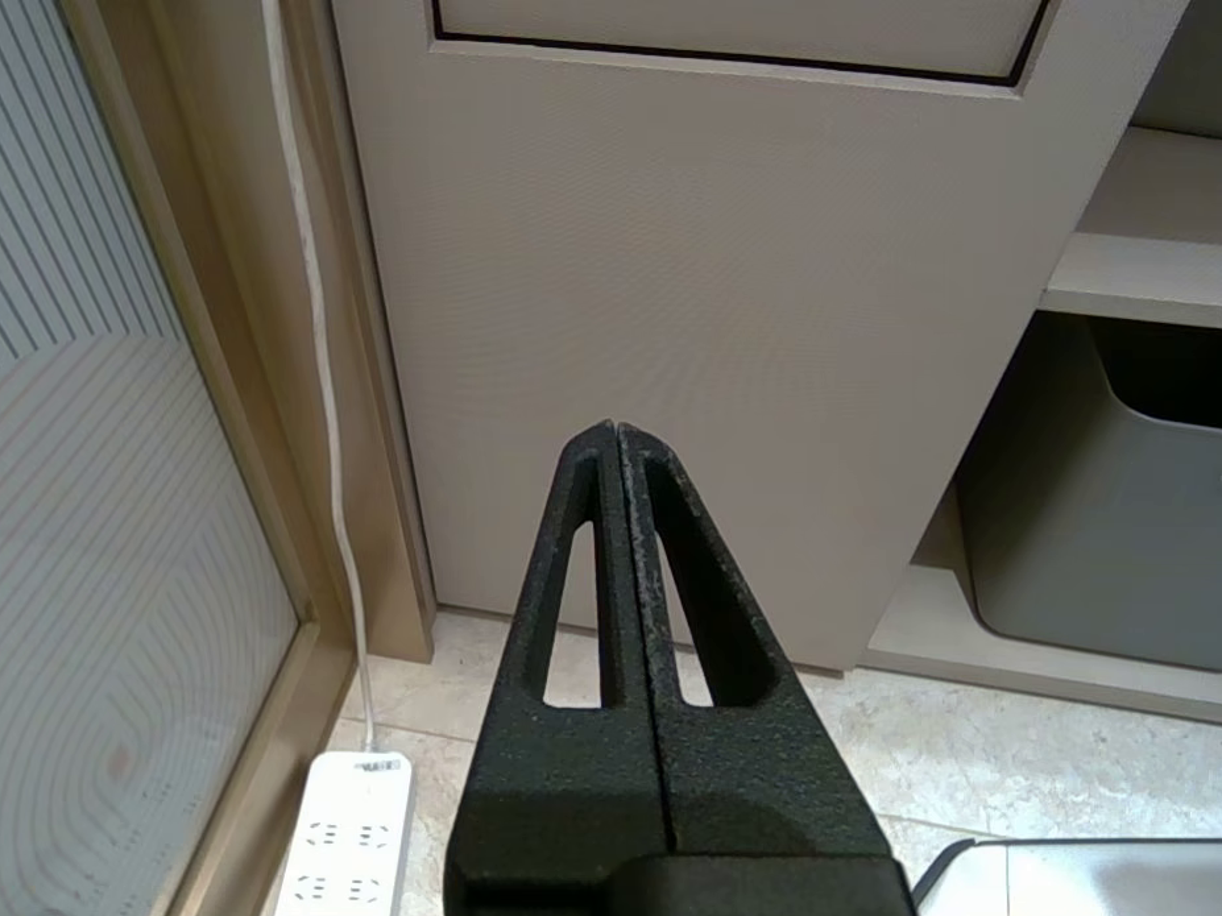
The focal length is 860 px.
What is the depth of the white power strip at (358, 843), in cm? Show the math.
Real size ≈ 9.7 cm
Edges: (294, 835), (404, 849)
Apparent size = √((404 - 294)² + (849 - 835)²) = 111 px
Distance = focal length · real size / apparent size = 860 · 9.7 / 111 = 75.2 cm
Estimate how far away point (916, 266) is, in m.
0.502
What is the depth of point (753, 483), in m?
0.664
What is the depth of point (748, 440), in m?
0.633
